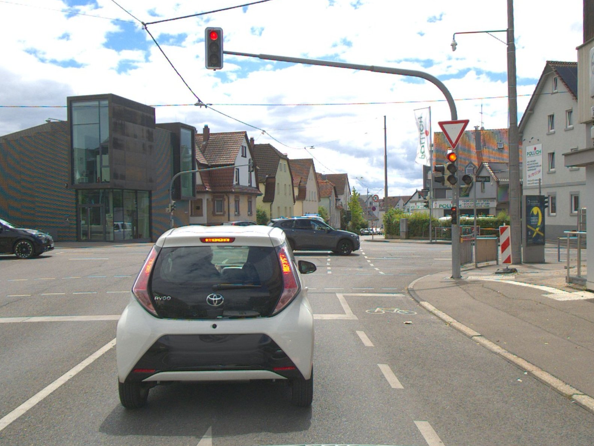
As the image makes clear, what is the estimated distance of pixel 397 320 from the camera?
9.71 meters

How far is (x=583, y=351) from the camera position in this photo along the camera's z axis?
7078 millimetres

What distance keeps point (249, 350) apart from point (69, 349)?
378 centimetres

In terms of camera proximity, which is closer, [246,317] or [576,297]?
[246,317]

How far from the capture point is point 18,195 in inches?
1894

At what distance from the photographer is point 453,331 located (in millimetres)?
8834

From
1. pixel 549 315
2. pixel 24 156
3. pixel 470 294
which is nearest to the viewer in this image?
pixel 549 315

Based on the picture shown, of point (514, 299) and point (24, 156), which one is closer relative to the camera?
point (514, 299)

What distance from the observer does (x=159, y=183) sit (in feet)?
161

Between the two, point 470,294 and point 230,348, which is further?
point 470,294

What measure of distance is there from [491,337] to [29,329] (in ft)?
21.9

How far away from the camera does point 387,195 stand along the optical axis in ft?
189

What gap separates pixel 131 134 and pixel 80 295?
33022 millimetres

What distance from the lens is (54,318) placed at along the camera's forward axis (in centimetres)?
991

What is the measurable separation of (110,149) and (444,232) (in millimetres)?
24860

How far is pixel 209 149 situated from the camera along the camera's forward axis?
64860 mm

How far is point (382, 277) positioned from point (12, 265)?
13855mm

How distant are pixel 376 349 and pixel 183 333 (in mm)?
3311

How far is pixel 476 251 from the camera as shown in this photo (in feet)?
69.1

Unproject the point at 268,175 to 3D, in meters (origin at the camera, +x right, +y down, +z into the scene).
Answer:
(-3.58, -5.59, 75.65)

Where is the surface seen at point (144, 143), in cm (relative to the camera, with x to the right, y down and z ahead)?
(-1146, -567, 4571)

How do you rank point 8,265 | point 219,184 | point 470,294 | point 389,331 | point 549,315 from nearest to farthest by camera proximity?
point 389,331 < point 549,315 < point 470,294 < point 8,265 < point 219,184

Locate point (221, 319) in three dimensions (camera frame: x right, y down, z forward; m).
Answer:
(-0.59, 0.72, 4.77)
